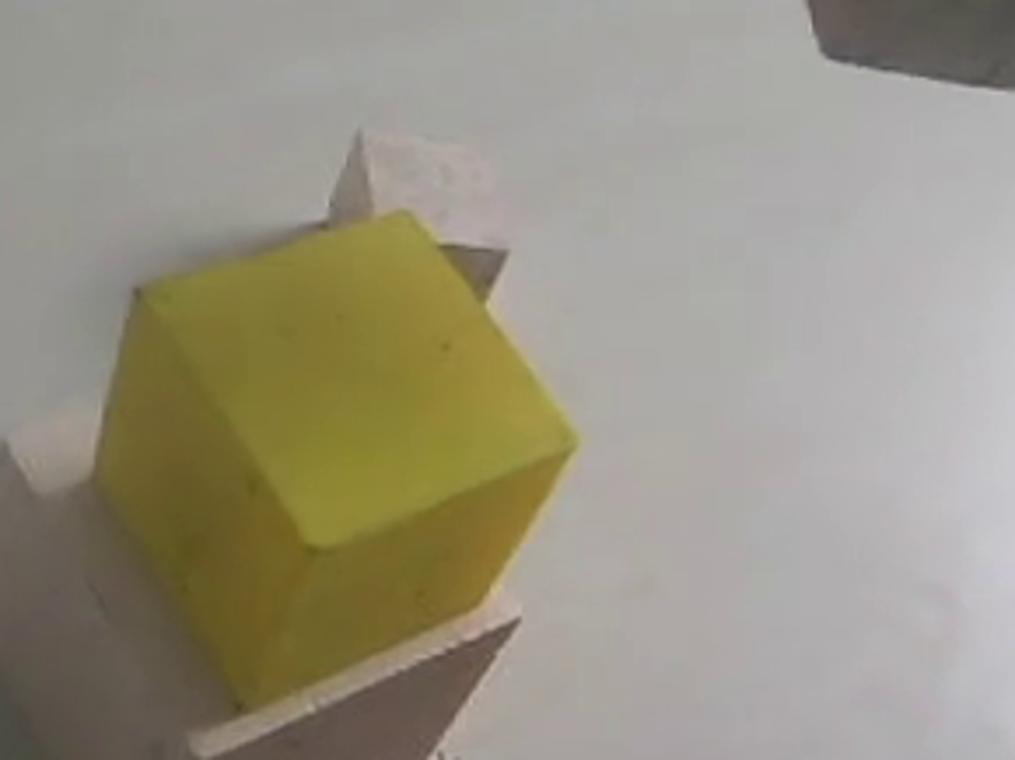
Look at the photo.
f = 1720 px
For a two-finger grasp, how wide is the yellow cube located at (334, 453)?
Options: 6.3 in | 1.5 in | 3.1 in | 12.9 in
3.1 in
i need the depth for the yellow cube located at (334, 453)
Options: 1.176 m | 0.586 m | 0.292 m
0.292 m
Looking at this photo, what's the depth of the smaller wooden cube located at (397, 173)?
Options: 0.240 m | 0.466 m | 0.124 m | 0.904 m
0.466 m
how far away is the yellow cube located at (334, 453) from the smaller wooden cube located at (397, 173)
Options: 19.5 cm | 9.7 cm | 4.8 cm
19.5 cm
